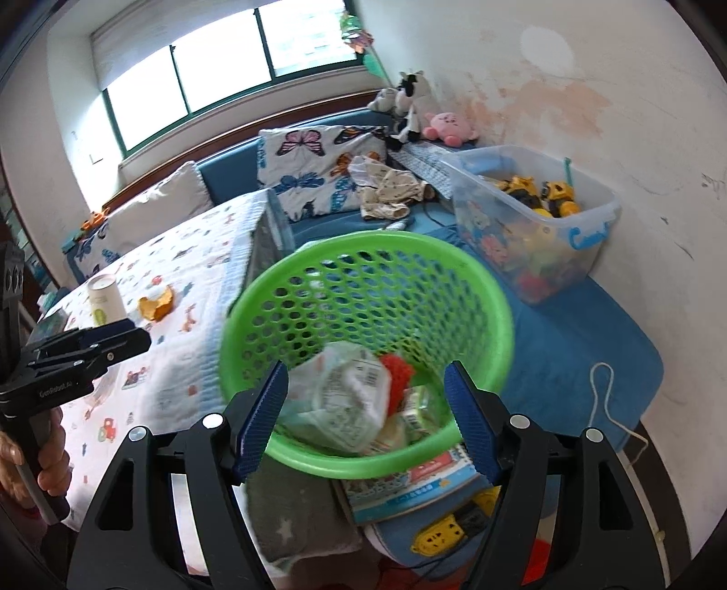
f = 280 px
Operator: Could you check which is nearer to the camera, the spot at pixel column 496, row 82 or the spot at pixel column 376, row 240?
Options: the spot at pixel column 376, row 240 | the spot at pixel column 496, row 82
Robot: the spot at pixel column 376, row 240
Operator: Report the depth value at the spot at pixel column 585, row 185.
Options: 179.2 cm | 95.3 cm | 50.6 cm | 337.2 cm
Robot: 50.6 cm
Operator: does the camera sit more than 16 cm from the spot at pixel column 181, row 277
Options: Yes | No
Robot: Yes
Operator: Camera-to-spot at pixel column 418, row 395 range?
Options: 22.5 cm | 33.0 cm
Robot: 33.0 cm
